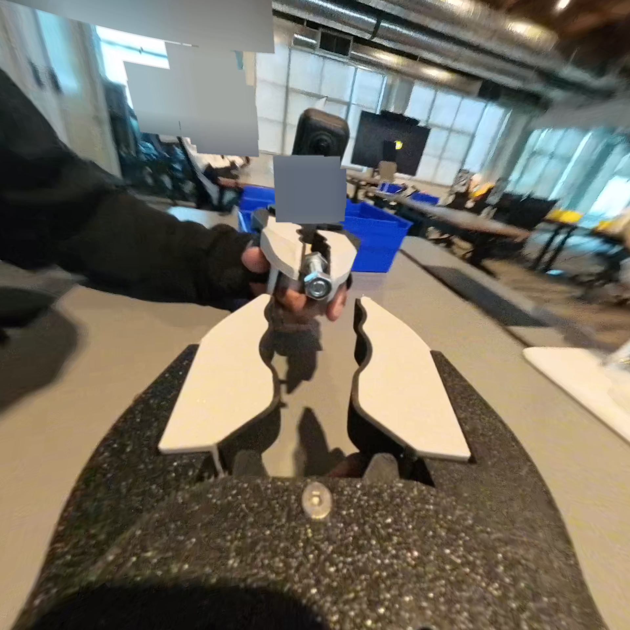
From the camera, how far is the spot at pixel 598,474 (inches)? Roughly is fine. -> Approximately 8 inches.
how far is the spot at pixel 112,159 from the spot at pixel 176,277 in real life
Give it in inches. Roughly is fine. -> About 172 inches apart.
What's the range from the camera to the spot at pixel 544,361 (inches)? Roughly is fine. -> Depth: 13 inches.
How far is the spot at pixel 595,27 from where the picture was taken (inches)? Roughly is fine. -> The spot at pixel 595,27 sits about 147 inches away.
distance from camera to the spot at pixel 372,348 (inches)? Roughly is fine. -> Roughly 4 inches from the viewpoint.
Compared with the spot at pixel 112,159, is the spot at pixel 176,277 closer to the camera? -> Yep
